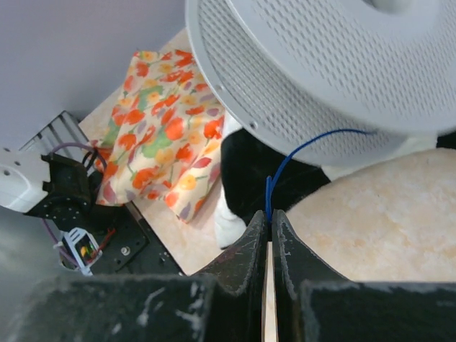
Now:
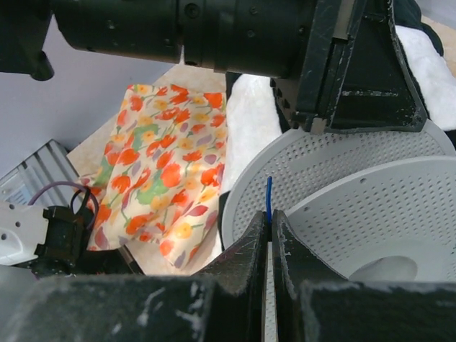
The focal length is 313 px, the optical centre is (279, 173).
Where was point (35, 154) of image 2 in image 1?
[49, 125]
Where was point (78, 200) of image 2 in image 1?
[88, 162]
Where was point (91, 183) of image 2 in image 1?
[99, 144]
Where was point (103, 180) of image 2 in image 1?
[110, 139]
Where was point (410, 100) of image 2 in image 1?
moved
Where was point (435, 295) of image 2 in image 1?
on the gripper
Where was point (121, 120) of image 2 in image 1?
[127, 85]
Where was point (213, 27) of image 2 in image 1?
moved
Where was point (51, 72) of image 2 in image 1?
moved
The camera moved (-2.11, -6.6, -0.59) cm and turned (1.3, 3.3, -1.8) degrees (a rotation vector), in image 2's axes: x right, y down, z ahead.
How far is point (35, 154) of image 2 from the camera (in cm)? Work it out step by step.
Same point in image 1: (49, 125)
Lens distortion: small
With the camera's turn undone = (49, 125) rotated by (-1.3, -3.3, 1.8) degrees = (23, 122)
Disparity in y = 122 - 154 = -32 px
Pixels from centre = 122 - 173 = -51 px
Depth = (focal length * move down - pixels from centre * move ahead) / disparity = (313 * (-6.6) - (-51) * (-0.59)) / (-32) = (-2065.8 - 30.09) / (-32) = -2095.89 / (-32) = 65.5 cm
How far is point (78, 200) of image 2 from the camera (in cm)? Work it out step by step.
Same point in image 1: (88, 162)
Lens distortion: small
With the camera's turn undone = (88, 162) rotated by (-1.3, -3.3, 1.8) degrees = (63, 162)
Disparity in y = 162 - 200 = -38 px
Pixels from centre = 162 - 173 = -11 px
Depth = (focal length * move down - pixels from centre * move ahead) / disparity = (313 * (-6.6) - (-11) * (-0.59)) / (-38) = (-2065.8 - 6.49) / (-38) = -2072.29 / (-38) = 54.5 cm
